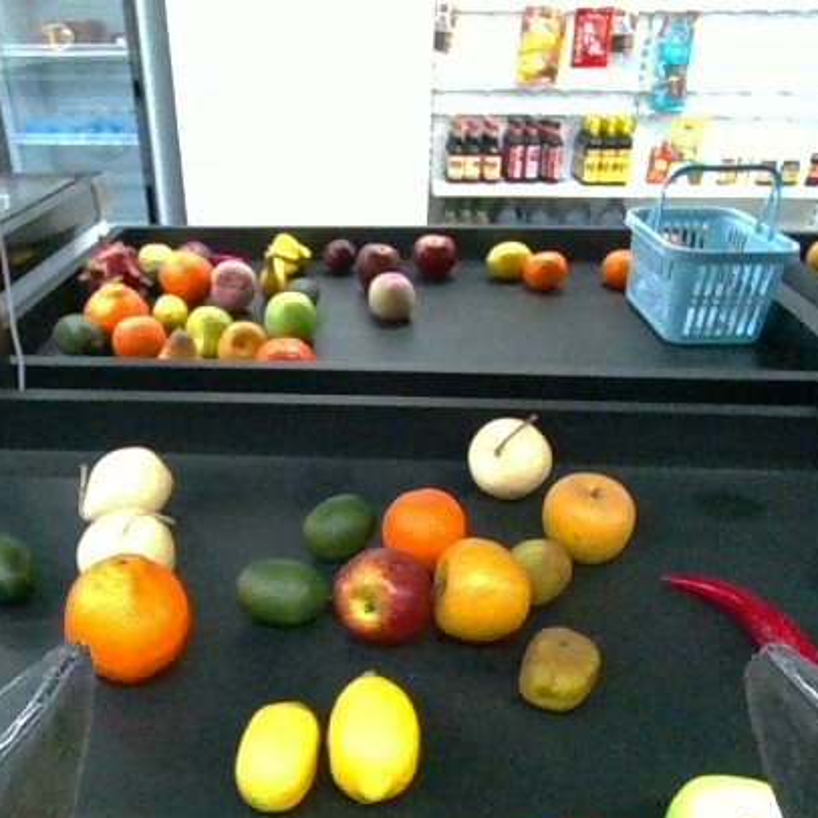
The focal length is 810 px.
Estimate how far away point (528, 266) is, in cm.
172.5
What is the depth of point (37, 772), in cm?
8.3
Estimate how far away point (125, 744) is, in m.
0.595
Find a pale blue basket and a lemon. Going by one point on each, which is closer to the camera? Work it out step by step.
Pale blue basket: at (704, 283), depth ~ 134.8 cm
Lemon: at (373, 734), depth ~ 54.0 cm
Comparison: 54.0 < 134.8
Answer: lemon
